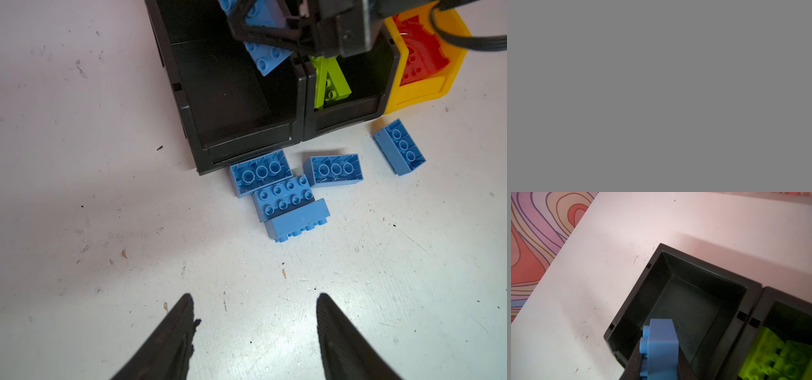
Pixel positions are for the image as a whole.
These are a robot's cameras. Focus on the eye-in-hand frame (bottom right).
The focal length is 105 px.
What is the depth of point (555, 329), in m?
0.282
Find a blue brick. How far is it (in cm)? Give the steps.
Pixel: (663, 338)
Edges: (639, 349), (679, 349)
Apparent span = 679 - 639 = 40 px
True span ~ 2.7 cm
Depth = focal length * true span / apparent span = 105 * 2.7 / 40 = 7.1 cm
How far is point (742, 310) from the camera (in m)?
0.097
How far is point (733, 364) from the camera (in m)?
0.089
